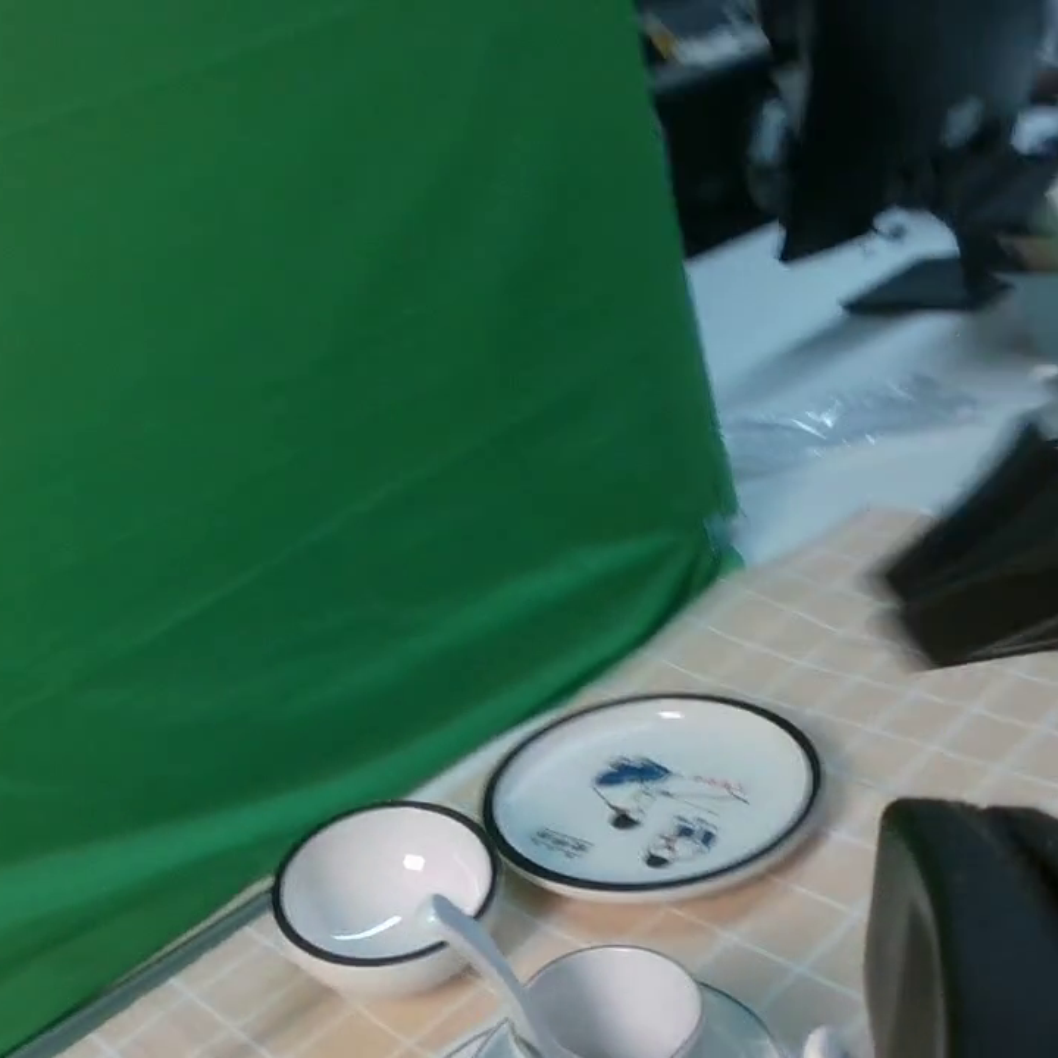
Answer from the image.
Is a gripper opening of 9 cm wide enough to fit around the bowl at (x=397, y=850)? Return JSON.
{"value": false}
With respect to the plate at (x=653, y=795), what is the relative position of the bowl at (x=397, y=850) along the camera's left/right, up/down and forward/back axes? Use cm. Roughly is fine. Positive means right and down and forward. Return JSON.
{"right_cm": -14, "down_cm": 1, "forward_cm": -7}
